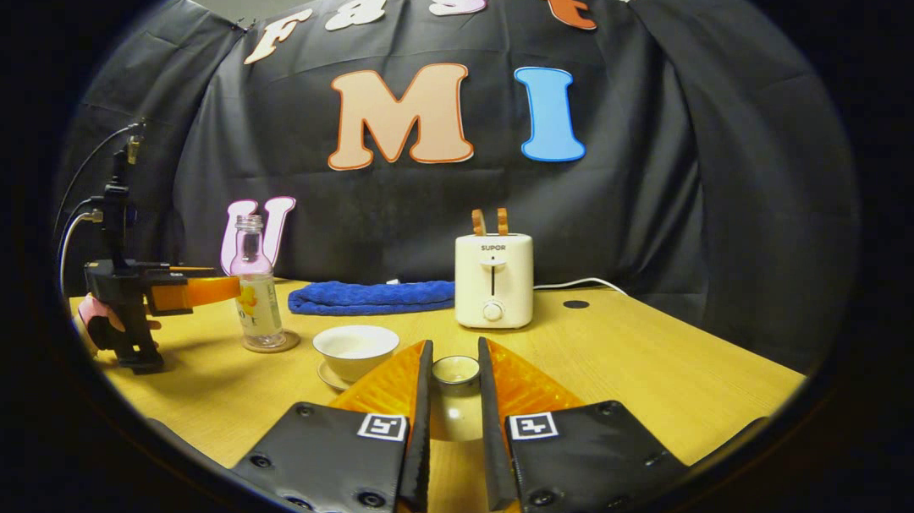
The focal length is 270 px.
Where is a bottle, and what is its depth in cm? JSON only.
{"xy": [256, 302], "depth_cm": 27.4}
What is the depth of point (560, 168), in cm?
64.3
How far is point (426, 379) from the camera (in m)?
0.10
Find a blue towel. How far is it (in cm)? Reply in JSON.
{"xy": [332, 297], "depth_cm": 48.5}
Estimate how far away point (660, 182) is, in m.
0.55
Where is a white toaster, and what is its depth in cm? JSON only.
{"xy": [493, 258], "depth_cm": 41.3}
